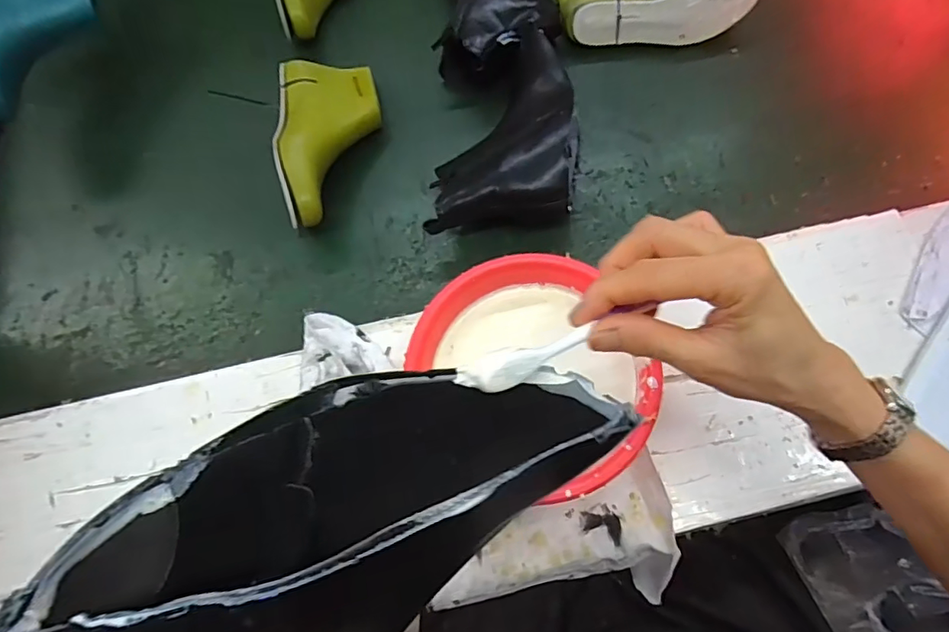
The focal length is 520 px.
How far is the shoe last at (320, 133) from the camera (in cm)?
57.3
